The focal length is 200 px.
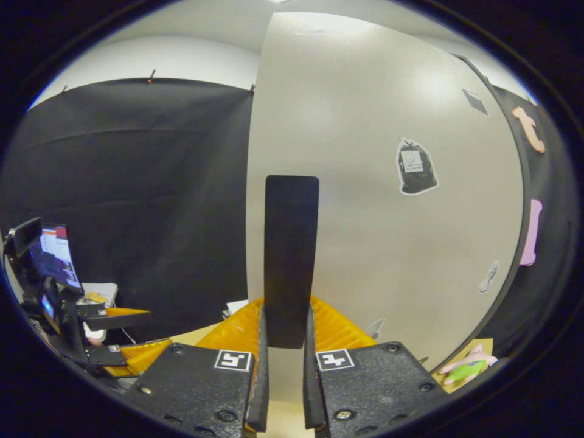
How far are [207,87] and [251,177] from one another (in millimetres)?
1135

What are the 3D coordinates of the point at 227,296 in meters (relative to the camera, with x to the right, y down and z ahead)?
(-0.365, 0.504, 0.999)

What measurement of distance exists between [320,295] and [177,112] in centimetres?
115.9

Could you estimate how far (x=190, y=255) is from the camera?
2.799ft

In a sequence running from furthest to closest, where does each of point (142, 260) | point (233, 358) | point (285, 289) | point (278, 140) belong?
point (142, 260), point (278, 140), point (285, 289), point (233, 358)

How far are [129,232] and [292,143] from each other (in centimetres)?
111.4

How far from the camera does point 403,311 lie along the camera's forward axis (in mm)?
131

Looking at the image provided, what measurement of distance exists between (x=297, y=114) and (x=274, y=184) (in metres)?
0.092

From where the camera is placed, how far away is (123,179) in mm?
758

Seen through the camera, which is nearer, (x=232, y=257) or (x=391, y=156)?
(x=391, y=156)

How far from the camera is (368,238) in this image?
0.141 m

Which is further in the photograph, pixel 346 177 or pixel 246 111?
pixel 246 111

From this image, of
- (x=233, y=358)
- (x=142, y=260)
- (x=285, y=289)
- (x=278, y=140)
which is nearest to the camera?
(x=233, y=358)

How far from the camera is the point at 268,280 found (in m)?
0.116

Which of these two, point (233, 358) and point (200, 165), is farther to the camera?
point (200, 165)

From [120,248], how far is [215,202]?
2.145ft

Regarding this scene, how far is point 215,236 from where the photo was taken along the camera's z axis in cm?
93.8

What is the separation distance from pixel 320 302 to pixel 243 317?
55 mm

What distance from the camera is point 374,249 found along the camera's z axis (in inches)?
5.52

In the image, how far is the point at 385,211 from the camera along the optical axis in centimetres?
13.9

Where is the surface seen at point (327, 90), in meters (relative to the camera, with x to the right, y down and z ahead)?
(0.035, -0.137, 0.143)

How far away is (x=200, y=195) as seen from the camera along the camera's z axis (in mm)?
870

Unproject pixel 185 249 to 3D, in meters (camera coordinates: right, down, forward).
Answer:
(-0.521, 0.165, 0.846)
